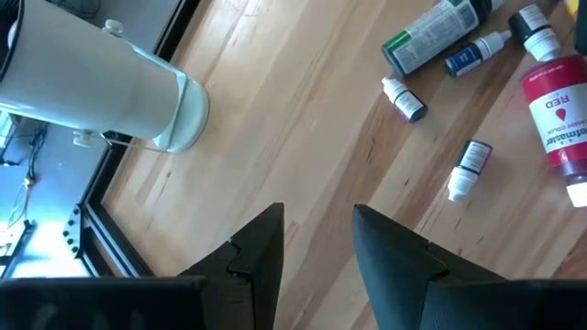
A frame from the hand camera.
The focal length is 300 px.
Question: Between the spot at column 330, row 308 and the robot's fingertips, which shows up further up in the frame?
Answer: The robot's fingertips.

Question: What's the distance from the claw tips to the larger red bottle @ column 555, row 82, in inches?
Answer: 7.7 inches.

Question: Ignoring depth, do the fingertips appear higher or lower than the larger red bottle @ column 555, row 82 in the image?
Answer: Lower.

